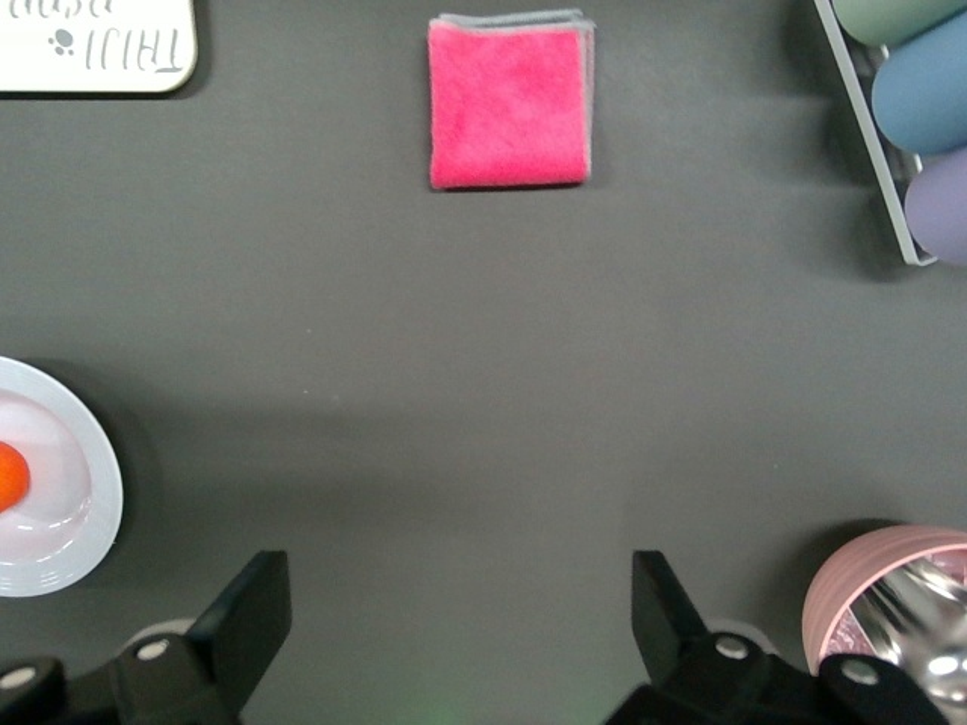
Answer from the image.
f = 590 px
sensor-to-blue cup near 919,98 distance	14.4 inches
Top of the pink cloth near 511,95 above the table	0.7 inches
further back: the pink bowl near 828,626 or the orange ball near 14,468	The orange ball
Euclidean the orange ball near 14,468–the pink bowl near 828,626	26.5 inches
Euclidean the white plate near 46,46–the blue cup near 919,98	24.6 inches
